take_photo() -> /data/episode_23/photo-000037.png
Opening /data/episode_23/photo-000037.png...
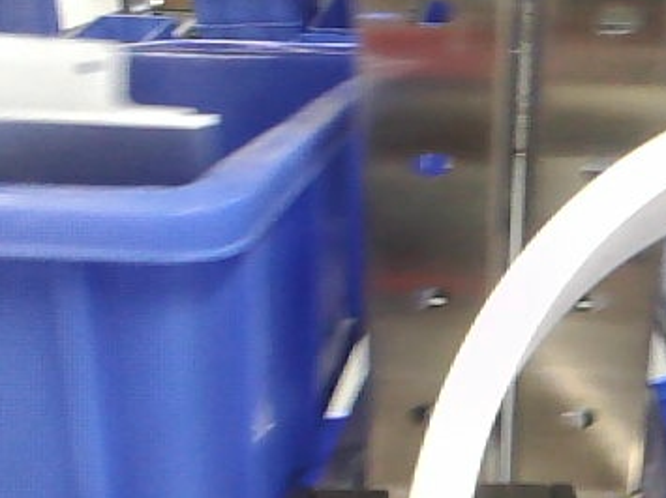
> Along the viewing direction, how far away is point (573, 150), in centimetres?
29.5
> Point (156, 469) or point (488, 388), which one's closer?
point (488, 388)
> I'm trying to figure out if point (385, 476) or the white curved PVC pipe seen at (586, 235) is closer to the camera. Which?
white curved PVC pipe seen at (586, 235)
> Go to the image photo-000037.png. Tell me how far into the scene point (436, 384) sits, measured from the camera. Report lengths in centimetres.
32.9
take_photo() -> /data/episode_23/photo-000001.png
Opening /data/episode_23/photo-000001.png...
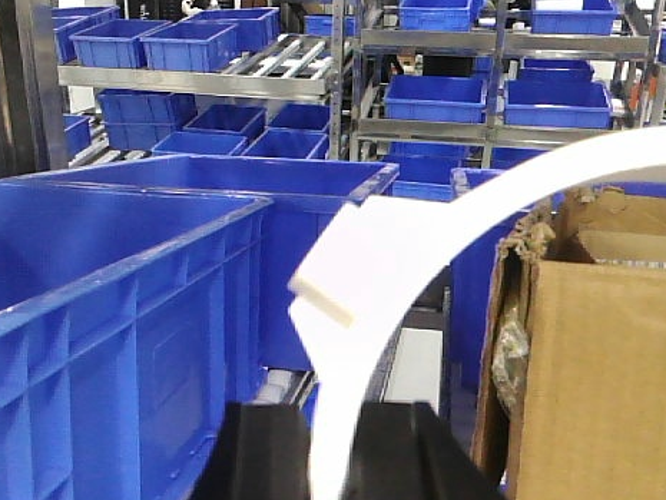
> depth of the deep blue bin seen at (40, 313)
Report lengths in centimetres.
27.2
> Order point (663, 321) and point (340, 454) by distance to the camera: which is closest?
point (340, 454)
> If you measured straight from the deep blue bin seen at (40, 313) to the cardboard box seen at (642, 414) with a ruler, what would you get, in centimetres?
24.5
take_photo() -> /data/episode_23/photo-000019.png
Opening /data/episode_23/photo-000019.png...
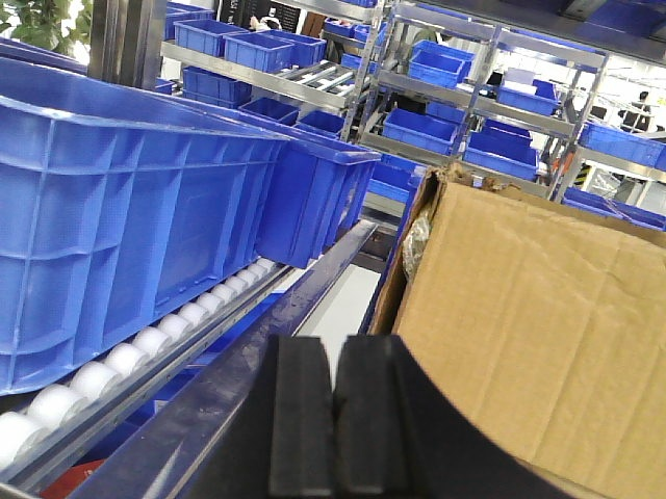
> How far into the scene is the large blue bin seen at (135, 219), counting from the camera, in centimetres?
36.7
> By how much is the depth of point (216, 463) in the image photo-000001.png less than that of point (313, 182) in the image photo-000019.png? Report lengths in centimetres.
58.2
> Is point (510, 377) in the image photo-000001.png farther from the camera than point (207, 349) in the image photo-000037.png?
yes
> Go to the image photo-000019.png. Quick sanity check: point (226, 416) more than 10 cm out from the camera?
yes
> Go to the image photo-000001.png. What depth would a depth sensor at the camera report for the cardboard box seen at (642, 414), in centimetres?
29.9
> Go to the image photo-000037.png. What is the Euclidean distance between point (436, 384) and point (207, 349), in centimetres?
9.9
